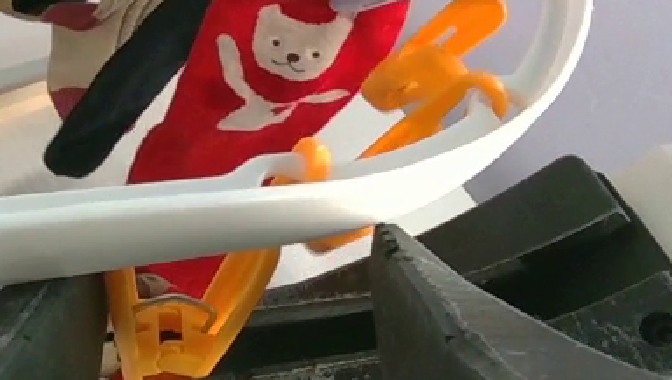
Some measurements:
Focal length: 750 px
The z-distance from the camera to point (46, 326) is 9.8 centimetres.
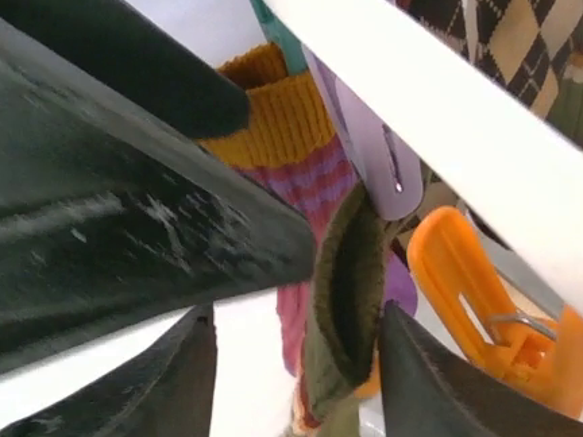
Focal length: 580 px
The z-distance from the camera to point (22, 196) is 8.7 centimetres.
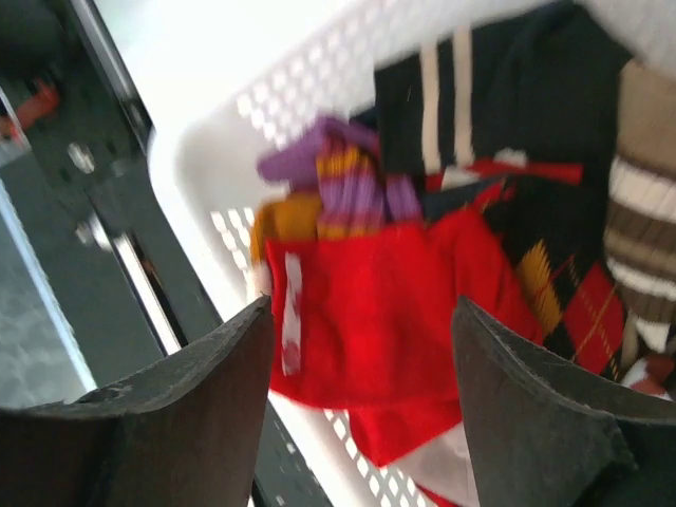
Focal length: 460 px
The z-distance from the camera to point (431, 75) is 22.5 centimetres.
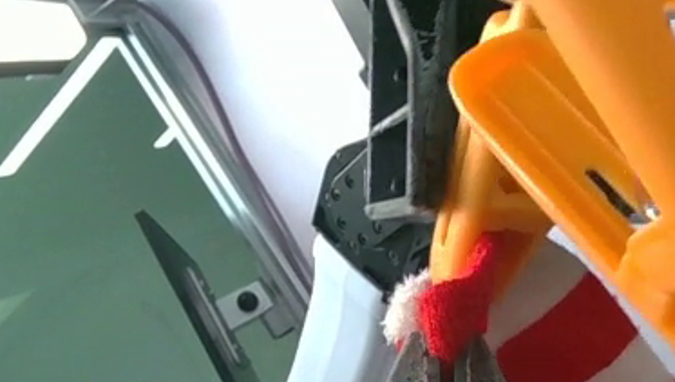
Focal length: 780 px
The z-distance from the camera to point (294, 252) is 87.4 centimetres.
